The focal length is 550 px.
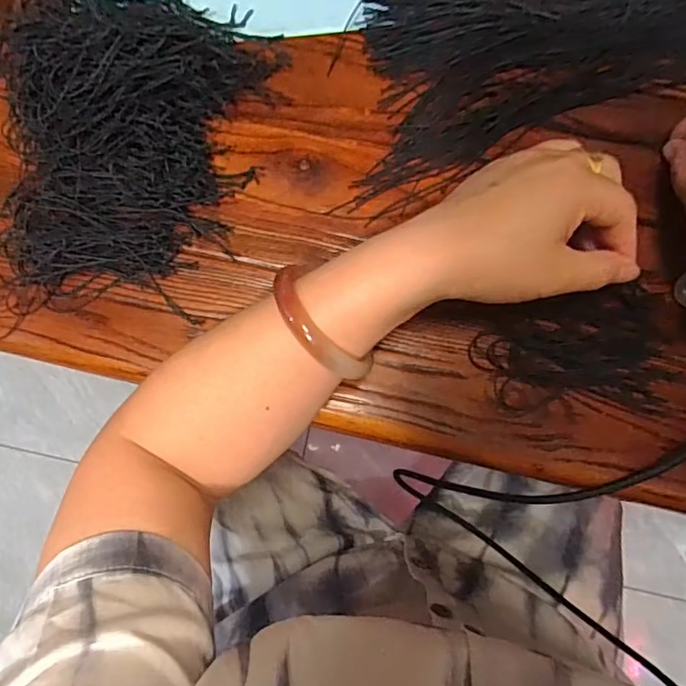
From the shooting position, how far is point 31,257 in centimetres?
33.0

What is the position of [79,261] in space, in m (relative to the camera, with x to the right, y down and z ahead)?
(-0.161, -0.049, 0.327)

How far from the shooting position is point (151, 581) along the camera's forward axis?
0.215 meters

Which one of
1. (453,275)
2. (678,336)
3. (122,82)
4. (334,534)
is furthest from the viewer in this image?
(334,534)

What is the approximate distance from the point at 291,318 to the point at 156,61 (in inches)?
6.61

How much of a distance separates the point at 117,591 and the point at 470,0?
38.1 cm

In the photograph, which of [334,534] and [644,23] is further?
[334,534]

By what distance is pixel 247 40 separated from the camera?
36.7cm

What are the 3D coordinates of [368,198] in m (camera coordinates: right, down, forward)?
(0.014, -0.087, 0.357)

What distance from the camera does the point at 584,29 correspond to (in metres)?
0.372

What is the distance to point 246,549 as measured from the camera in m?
0.478

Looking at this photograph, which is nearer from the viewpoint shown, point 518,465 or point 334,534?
point 518,465

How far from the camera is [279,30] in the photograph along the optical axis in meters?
0.371

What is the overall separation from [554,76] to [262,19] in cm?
18.3

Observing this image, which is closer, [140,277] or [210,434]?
[210,434]

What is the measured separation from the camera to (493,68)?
0.371 metres

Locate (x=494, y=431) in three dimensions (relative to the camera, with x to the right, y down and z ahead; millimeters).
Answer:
(88, 54, 335)

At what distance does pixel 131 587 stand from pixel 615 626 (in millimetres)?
463

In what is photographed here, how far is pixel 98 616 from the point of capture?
7.53 inches

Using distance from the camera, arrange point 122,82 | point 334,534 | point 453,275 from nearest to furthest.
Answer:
point 453,275 < point 122,82 < point 334,534

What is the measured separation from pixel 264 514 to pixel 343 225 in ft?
0.949

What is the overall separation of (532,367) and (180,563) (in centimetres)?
22.7

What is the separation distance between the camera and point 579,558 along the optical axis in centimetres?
51.3
